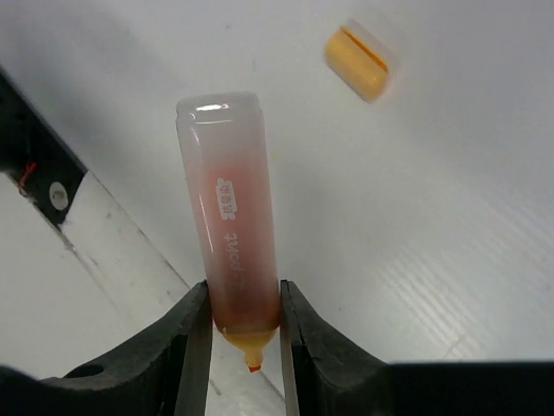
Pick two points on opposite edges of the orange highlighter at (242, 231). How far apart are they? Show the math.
Real size ~ 2.2 cm
Edge pixels: (199, 237), (272, 228)
Size in the image = sqrt((272 - 199)**2 + (237 - 228)**2) = 74 px
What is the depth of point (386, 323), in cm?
27.4
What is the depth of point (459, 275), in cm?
24.4
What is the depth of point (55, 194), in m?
0.44
